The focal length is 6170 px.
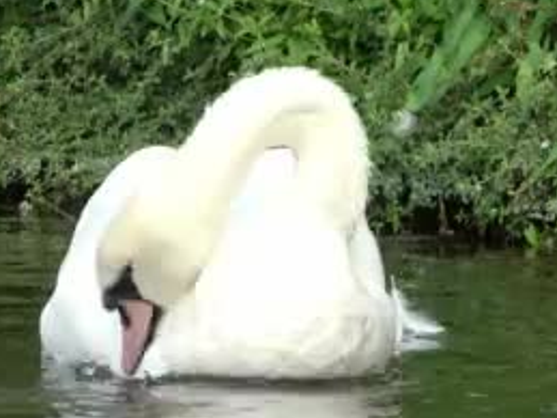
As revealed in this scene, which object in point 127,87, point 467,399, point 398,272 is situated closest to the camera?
point 467,399

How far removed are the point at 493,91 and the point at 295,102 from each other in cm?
609

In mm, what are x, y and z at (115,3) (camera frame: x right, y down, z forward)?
(-716, -900, 27053)

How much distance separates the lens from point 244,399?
621 inches

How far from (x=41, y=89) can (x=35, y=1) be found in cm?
164

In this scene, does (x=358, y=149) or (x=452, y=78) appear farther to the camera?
(x=452, y=78)

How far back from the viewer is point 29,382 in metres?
16.3

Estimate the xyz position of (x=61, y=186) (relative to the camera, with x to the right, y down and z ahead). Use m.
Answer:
(-0.89, -0.09, 25.38)

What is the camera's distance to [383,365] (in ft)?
55.1

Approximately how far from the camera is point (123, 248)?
16.4 metres

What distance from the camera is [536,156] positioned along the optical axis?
22.5 m

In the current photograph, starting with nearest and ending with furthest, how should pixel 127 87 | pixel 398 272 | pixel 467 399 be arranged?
pixel 467 399
pixel 398 272
pixel 127 87

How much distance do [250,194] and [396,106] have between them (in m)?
5.85

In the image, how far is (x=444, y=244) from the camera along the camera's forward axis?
23.2 m

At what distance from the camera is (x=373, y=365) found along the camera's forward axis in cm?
1663

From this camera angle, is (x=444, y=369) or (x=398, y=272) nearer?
(x=444, y=369)

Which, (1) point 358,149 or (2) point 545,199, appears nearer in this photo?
(1) point 358,149

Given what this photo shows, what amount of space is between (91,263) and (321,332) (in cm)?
142

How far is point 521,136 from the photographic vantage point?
74.9ft

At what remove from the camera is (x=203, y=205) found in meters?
16.5

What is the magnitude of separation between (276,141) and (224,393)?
168cm

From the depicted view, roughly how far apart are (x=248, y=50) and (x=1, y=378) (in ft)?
25.9

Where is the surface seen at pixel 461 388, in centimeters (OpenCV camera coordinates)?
(47, 47, 1603)
